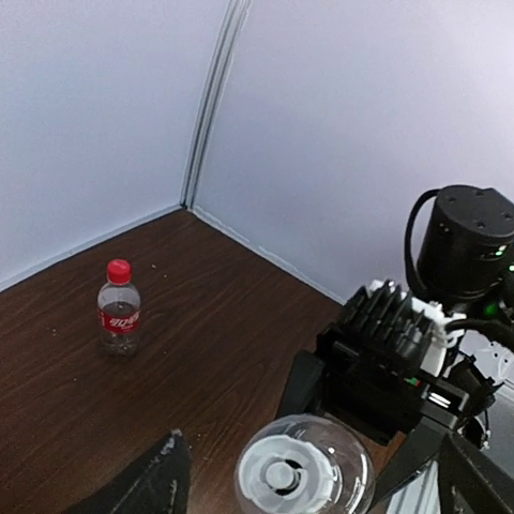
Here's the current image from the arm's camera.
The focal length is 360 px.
Question: If this image were a map with north pointing up, which of the cap at x=280, y=474 or the red-label bottle at x=119, y=311 would lie further north?
Answer: the red-label bottle

Question: If the camera faces along -z, as in OpenGL, which would have the larger z coordinate, the cap at x=280, y=474 or the red-label bottle at x=119, y=311?
Answer: the cap

Question: Which direction should a lid resting on the red-label bottle at x=119, y=311 be shifted in the image to cover the cap at x=280, y=474 instead, left or right?
Answer: right

Question: Pushing the red-label bottle at x=119, y=311 in a straight line until it touches the cap at x=280, y=474: which way does the red-label bottle at x=119, y=311 travel in the camera's view, right or left?
Answer: right

Question: If someone said the red-label bottle at x=119, y=311 is farther from the camera than the cap at x=280, y=474, would they be wrong or right?
Answer: right

